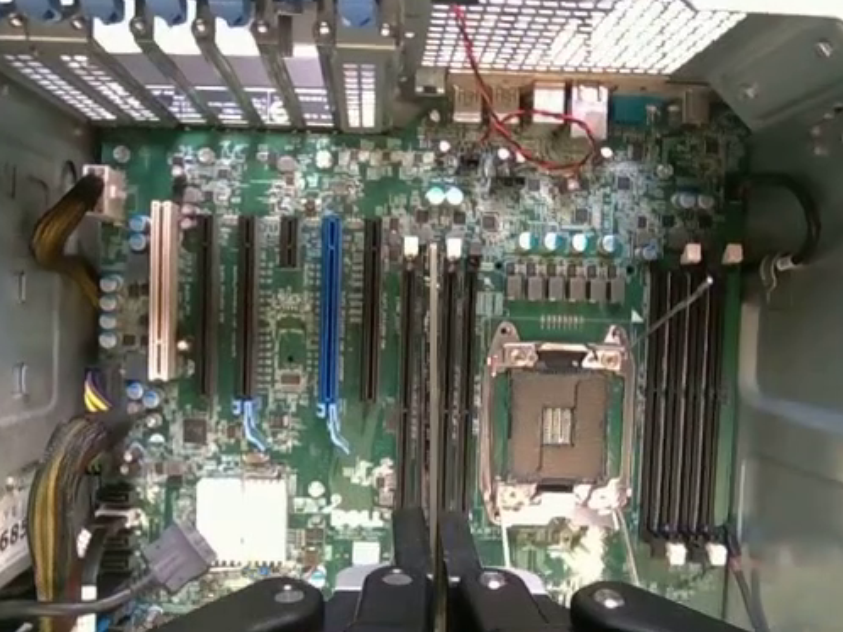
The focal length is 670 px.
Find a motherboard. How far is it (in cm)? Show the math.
Location: (354, 329)
Edges: (98, 357), (735, 355)
Size in the image = √((735 - 98)² + (357 - 355)²) = 637 px
Physical size ≈ 32.0 cm
Distance = focal length · physical size / size in the image = 670 · 32.0 / 637 = 33.7 cm
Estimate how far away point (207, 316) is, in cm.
32.2
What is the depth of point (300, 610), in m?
0.097
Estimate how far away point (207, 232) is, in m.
0.320
